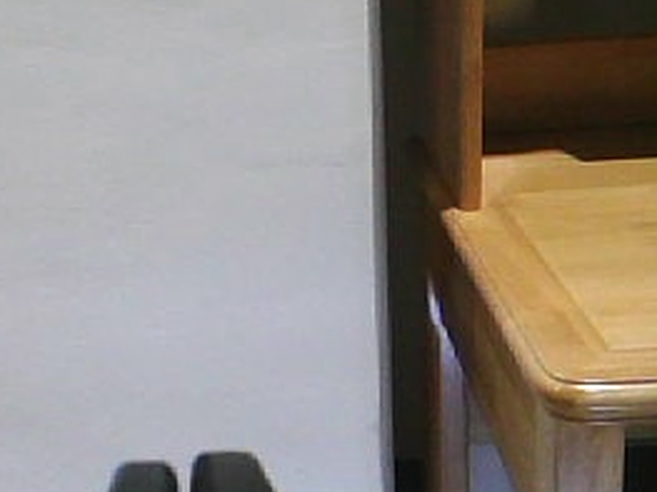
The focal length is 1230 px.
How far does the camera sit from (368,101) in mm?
903

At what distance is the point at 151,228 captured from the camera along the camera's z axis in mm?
921

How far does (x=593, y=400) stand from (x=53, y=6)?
1.490 ft

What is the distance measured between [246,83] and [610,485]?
375 millimetres

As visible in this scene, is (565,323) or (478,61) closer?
(565,323)

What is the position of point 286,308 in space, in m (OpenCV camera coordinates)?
(-0.032, 0.048, 0.953)

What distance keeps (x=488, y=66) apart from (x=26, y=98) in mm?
438

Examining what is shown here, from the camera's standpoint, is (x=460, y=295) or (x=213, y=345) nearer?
(x=460, y=295)

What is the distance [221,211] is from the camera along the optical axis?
92.1cm

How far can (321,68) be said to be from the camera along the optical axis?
89.0 centimetres

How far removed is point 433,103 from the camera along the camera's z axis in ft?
3.338

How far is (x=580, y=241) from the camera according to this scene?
0.869 metres

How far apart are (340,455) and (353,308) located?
127 millimetres

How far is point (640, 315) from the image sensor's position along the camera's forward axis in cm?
74.9

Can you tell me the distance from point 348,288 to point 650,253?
22.2cm

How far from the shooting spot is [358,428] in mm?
993

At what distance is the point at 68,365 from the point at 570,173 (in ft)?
1.393

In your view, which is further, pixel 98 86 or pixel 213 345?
pixel 213 345

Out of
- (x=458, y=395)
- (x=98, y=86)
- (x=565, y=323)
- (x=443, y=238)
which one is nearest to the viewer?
(x=565, y=323)

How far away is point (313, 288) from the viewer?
949 millimetres

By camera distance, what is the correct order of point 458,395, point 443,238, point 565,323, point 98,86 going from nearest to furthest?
1. point 565,323
2. point 98,86
3. point 443,238
4. point 458,395

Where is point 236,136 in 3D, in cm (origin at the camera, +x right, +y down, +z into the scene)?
(-6.7, -8.0, 90.2)

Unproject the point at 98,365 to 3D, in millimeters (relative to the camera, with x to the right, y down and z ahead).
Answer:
(-178, 94, 955)
